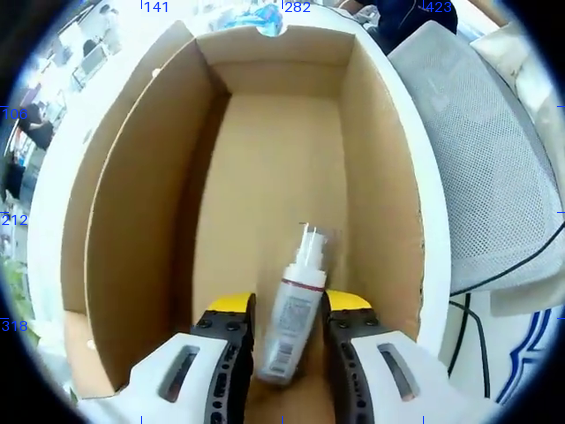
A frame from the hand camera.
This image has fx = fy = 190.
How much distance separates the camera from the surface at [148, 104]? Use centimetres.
8.4
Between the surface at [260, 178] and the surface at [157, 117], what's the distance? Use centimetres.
10.1
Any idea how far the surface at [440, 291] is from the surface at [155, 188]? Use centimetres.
27.6
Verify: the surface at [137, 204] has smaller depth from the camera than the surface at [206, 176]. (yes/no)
yes
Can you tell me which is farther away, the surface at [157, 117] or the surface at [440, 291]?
surface at [440, 291]
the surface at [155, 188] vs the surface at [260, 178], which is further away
surface at [260, 178]
